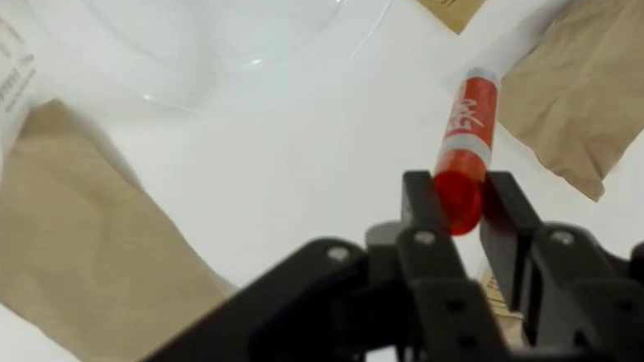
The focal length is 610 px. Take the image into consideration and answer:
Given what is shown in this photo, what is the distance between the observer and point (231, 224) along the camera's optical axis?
1.210 ft

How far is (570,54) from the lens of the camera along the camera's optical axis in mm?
337

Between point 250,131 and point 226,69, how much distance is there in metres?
0.039

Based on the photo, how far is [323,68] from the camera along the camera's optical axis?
0.327 m

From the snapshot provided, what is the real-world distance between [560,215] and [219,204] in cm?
22.3

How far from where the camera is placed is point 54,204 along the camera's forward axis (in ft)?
1.109

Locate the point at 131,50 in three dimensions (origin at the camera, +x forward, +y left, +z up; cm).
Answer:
(30.7, 9.6, 6.6)

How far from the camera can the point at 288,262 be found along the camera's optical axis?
0.391ft

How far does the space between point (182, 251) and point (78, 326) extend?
0.257ft

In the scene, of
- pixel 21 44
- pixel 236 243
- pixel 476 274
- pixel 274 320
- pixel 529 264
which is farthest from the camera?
pixel 476 274

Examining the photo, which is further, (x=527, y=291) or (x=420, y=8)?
(x=420, y=8)

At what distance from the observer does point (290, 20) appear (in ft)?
1.018

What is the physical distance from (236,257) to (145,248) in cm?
5.4

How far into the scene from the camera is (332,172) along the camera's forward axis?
1.182 feet

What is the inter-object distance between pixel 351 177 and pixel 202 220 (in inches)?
3.64

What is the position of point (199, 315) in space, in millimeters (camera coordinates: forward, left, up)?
(390, 77, -84)

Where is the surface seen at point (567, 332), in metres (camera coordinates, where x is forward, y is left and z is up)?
(0.104, -0.042, -0.026)

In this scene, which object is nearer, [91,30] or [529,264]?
[529,264]

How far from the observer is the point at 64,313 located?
372 mm

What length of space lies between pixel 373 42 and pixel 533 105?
0.102m

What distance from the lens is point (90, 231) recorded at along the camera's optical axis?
13.80 inches

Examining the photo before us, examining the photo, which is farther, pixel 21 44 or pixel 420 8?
pixel 420 8

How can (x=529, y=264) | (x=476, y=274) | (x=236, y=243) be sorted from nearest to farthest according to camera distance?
1. (x=529, y=264)
2. (x=236, y=243)
3. (x=476, y=274)
